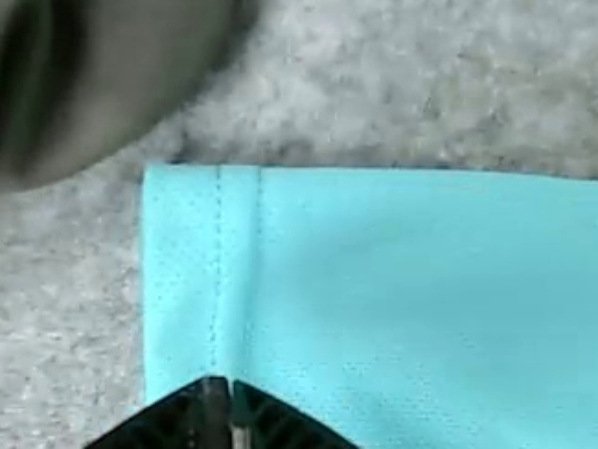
<question>Say whether point [433, 179] is located less than 300 mm from the camera that shot this. Reply YES or NO.</question>
<answer>YES.</answer>
<question>Say whether point [278, 72] is located less than 200 mm from the camera that shot this. Reply YES or NO.</question>
<answer>YES.</answer>
<question>Say whether point [273, 385] is located less than 91 mm from the camera that shot this. Reply YES or NO.</question>
<answer>NO.</answer>
<question>Say whether point [151, 116] is located less than 200 mm from the camera that shot this. Reply YES or NO.</question>
<answer>YES.</answer>
<question>Say whether point [149, 229] is located less than 300 mm from the camera that shot this. Reply YES or NO.</question>
<answer>YES.</answer>
